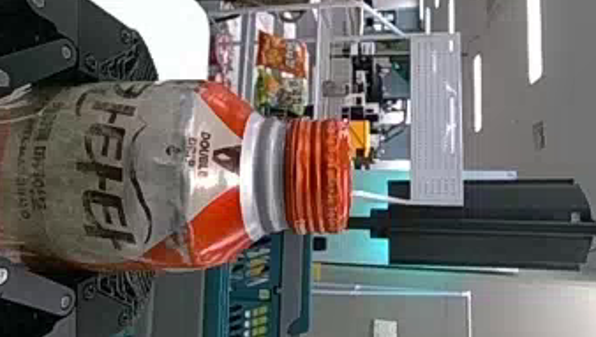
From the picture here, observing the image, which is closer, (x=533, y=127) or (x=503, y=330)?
(x=503, y=330)

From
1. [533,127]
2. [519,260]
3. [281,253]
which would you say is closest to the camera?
[281,253]

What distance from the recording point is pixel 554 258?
1.381 m

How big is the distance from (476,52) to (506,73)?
1.402 meters

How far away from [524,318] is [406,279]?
0.622 metres

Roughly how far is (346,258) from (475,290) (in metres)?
0.709

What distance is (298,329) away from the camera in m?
0.507

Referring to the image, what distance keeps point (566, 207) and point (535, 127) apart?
279.1 centimetres

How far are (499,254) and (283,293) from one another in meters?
1.205

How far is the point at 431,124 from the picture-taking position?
4.884 ft

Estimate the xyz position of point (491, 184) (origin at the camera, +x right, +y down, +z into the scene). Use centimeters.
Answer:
(76.0, 6.3, 149.1)

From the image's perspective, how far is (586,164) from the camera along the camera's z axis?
2.843 metres

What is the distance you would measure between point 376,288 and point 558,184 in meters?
0.995

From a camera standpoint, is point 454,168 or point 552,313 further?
point 552,313

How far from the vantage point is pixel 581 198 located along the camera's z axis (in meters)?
1.381

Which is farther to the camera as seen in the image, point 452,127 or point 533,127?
point 533,127

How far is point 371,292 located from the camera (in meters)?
1.970

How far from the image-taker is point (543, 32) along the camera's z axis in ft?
12.263

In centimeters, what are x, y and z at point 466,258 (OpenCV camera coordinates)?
(64.8, 34.7, 145.3)

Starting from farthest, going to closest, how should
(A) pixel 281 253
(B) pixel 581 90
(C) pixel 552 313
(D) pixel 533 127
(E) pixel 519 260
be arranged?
(D) pixel 533 127
(B) pixel 581 90
(C) pixel 552 313
(E) pixel 519 260
(A) pixel 281 253

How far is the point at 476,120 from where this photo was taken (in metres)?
5.531

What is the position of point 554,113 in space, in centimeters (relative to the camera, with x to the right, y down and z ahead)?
(229.6, -48.9, 338.8)

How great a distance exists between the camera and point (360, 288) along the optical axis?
204.8cm
